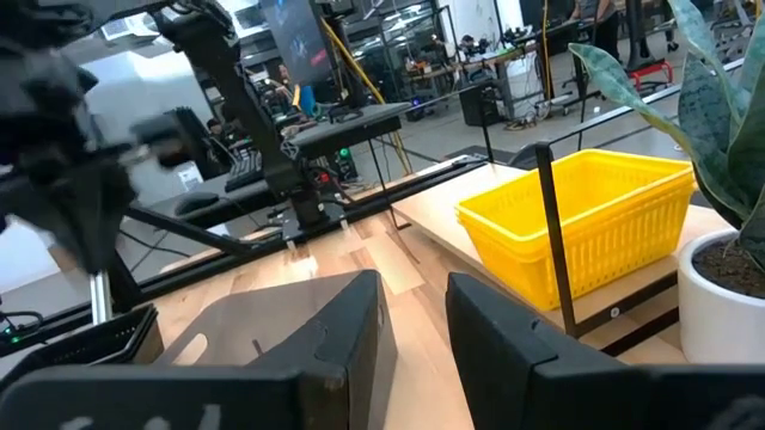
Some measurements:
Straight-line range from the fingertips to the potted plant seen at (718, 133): 233 millimetres.
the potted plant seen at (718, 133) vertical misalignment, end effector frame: Up: 22 millimetres.
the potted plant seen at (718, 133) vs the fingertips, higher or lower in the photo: Higher.
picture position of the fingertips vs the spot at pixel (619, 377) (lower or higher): Higher.
